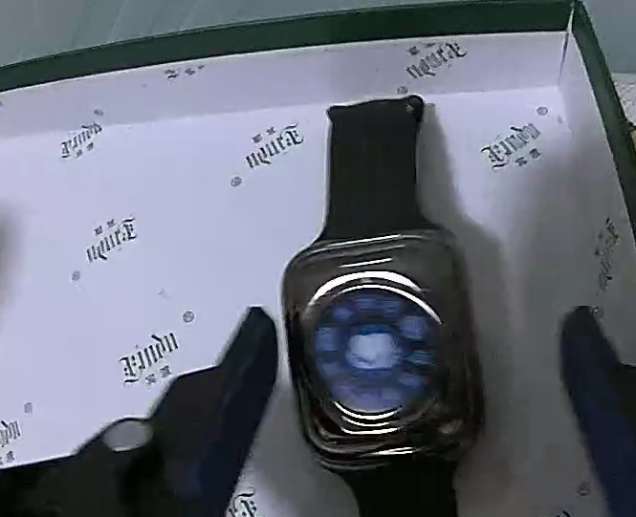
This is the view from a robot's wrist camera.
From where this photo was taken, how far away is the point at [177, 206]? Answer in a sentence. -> I'd say 7 inches.
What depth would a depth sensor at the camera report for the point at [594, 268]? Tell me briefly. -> About 5 inches.
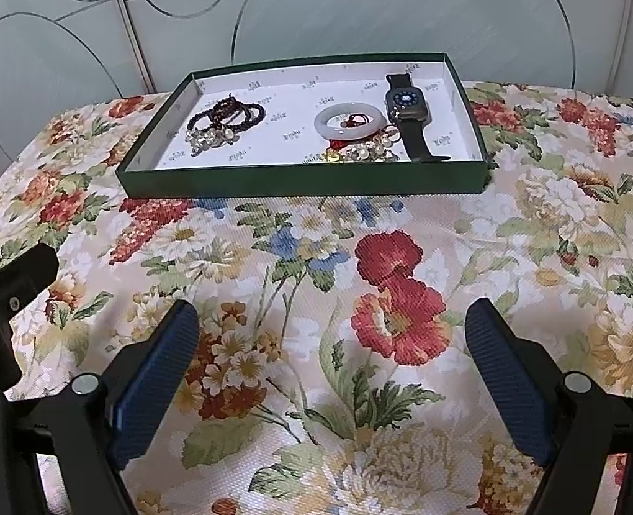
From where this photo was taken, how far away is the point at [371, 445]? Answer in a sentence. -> I'd say 7 inches.
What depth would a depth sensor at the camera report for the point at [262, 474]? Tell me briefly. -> About 7 inches.
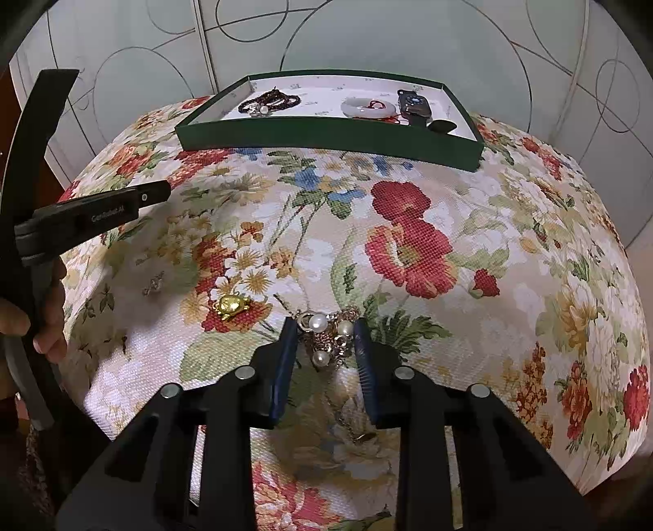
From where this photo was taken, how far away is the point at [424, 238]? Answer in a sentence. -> I'd say 6 inches.
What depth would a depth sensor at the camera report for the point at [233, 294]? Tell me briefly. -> About 6 inches.
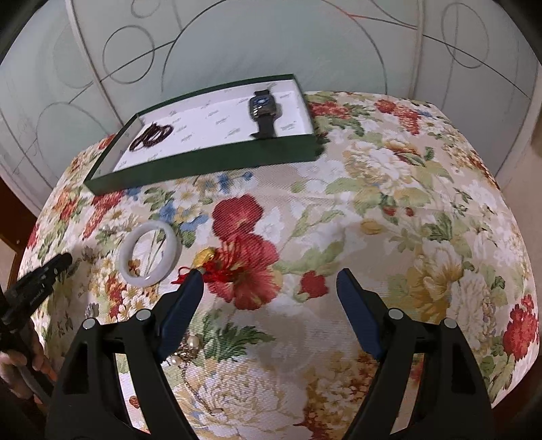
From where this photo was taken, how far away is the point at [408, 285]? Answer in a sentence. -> I'd say 5 inches.
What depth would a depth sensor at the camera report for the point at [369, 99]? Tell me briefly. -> About 11 inches.
